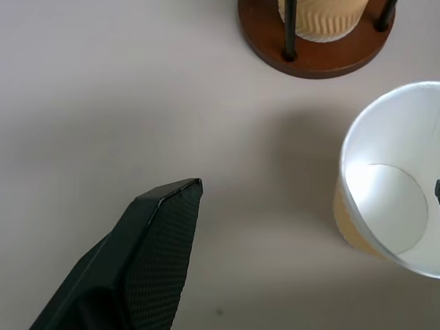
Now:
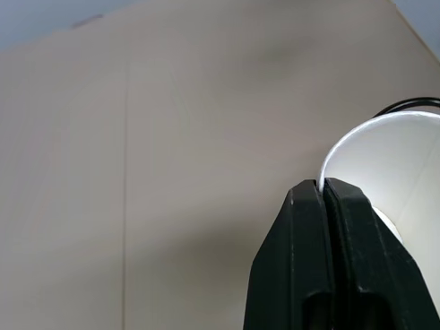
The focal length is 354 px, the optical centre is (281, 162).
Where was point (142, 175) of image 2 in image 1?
out of view
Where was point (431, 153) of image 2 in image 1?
moved
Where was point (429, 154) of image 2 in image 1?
moved
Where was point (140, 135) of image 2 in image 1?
out of view
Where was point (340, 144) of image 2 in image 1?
moved
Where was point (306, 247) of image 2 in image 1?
on the gripper
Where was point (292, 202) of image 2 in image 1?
on the gripper
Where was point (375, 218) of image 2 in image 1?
on the gripper
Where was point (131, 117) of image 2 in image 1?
out of view
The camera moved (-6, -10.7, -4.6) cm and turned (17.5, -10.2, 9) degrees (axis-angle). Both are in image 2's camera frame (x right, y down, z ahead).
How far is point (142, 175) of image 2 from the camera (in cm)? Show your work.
Match in image 1: out of view, so can't triangulate
Estimated depth ~ 40.9 cm
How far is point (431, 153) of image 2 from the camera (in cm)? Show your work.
Match in image 1: it moved, so can't triangulate
Estimated depth ~ 11.9 cm
